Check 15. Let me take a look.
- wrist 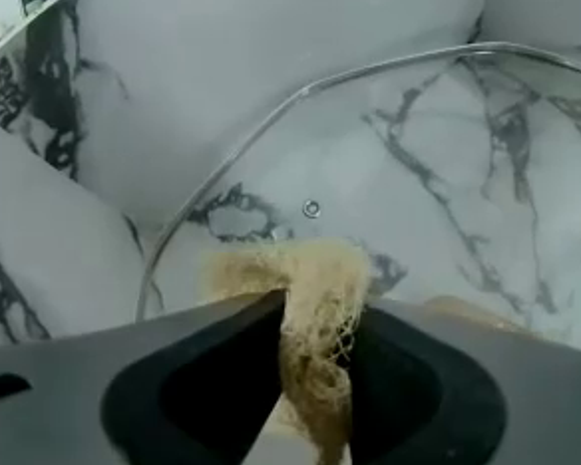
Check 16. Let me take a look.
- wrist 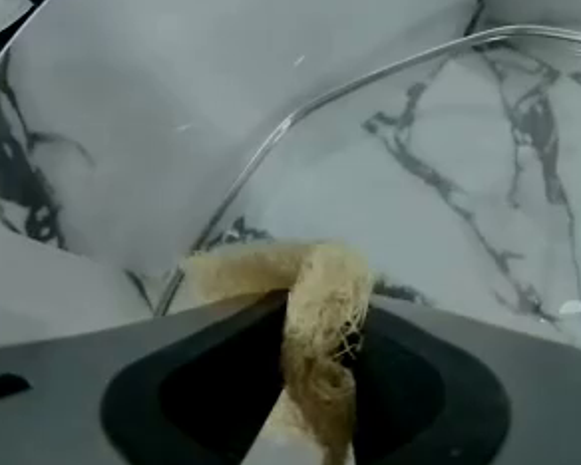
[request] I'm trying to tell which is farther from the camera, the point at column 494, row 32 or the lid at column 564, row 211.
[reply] the point at column 494, row 32
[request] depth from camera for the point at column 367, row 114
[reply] approximately 0.186m
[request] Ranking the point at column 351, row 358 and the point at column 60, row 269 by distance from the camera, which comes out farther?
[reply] the point at column 60, row 269
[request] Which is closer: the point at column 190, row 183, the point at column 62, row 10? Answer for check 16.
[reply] the point at column 62, row 10
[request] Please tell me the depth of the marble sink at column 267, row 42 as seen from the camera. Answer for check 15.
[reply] approximately 0.135m
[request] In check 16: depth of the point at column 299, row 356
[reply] approximately 0.102m
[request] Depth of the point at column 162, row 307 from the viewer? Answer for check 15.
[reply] approximately 0.202m
